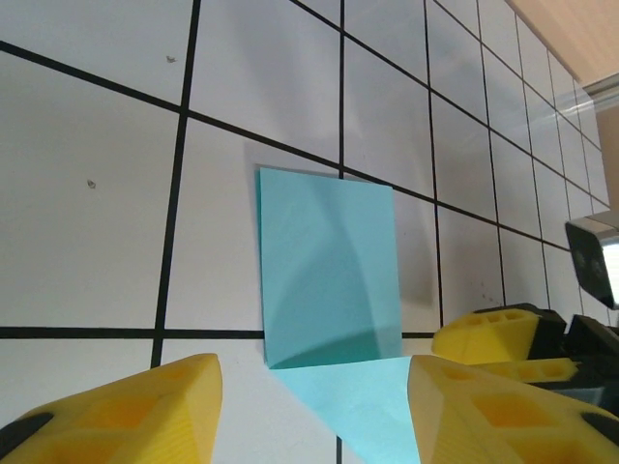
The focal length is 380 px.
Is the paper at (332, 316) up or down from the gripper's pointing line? down
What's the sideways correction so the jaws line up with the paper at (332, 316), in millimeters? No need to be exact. right 12
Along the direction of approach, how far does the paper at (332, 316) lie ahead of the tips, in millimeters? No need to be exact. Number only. 101
